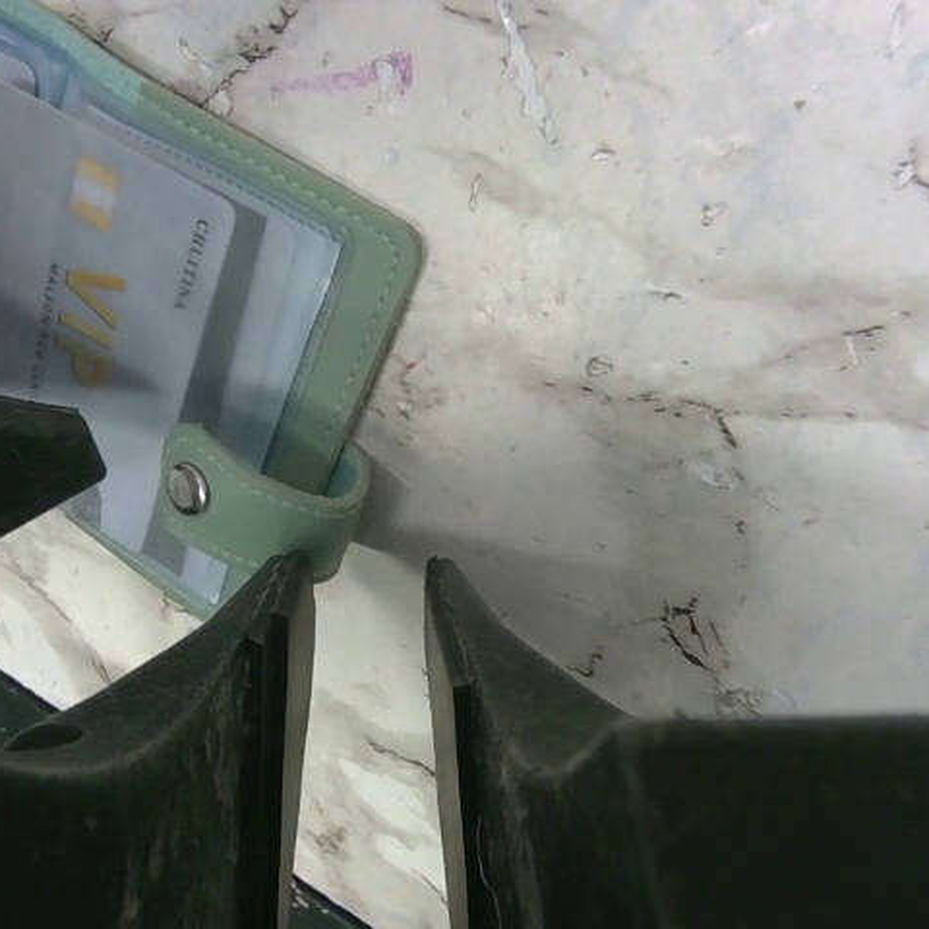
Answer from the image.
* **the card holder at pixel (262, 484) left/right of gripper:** Left
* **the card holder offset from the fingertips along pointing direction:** 1.0 centimeters
